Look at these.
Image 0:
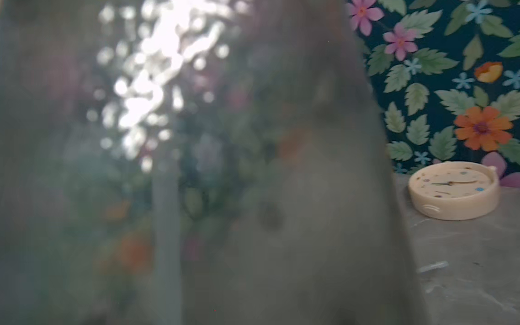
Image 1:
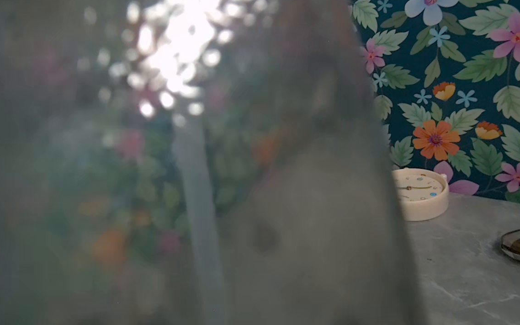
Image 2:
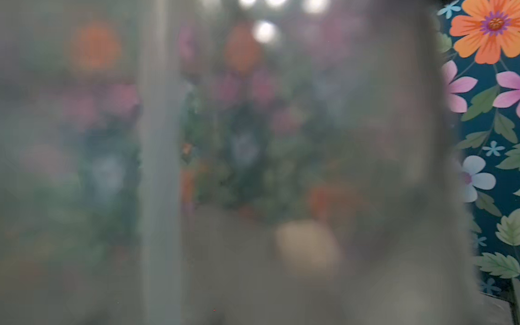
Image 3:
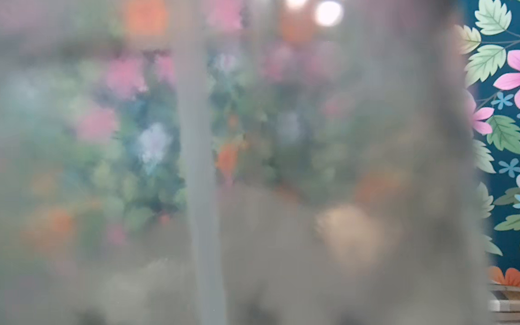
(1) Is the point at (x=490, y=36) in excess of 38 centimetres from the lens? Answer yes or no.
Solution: yes
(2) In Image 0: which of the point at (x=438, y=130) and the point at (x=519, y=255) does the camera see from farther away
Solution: the point at (x=438, y=130)
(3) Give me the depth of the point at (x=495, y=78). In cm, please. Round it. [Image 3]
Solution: 57 centimetres
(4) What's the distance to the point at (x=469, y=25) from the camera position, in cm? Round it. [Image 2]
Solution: 56 centimetres
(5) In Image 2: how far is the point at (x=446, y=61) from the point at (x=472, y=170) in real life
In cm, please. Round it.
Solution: 19 centimetres
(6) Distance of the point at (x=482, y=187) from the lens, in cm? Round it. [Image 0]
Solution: 51 centimetres
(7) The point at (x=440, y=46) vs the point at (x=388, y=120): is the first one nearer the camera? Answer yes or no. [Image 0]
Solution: yes
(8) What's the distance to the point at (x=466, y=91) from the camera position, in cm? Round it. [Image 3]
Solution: 60 centimetres
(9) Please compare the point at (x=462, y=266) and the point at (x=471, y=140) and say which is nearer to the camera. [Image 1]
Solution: the point at (x=462, y=266)
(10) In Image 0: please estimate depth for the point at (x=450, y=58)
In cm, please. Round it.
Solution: 59 centimetres
